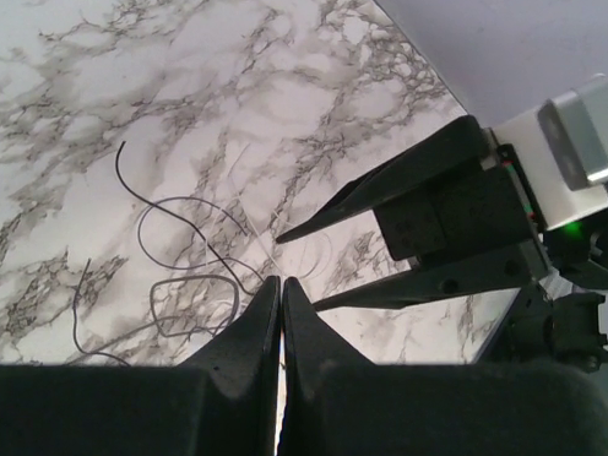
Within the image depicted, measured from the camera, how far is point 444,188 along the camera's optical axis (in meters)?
0.266

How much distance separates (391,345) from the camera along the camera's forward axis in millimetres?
594

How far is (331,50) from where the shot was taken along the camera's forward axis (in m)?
0.690

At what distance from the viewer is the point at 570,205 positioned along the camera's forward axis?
0.759ft

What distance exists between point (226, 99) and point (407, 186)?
38.4 centimetres

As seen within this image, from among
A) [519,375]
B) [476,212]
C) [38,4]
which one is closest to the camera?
[519,375]

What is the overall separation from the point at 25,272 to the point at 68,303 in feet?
0.157

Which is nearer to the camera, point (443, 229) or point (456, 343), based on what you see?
point (443, 229)

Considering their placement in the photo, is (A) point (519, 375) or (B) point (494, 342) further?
(B) point (494, 342)

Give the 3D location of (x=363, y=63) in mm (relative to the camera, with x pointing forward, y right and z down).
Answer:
(712, 88, -244)

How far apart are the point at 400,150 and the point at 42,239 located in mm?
475

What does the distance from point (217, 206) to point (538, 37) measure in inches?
21.70

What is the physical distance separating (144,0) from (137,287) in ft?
1.159

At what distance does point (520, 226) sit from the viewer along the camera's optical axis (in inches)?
9.43

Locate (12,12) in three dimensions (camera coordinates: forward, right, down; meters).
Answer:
(0.499, -0.313, -0.231)

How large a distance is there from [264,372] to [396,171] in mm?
202

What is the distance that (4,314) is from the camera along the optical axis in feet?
1.379

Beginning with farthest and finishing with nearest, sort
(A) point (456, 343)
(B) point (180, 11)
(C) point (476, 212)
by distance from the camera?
(A) point (456, 343) → (B) point (180, 11) → (C) point (476, 212)

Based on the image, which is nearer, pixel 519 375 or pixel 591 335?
pixel 519 375

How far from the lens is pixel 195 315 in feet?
1.630

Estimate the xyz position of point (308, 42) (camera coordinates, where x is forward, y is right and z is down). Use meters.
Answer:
(0.676, 0.006, -0.263)

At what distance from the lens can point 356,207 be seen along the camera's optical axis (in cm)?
27.1

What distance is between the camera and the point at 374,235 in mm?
629
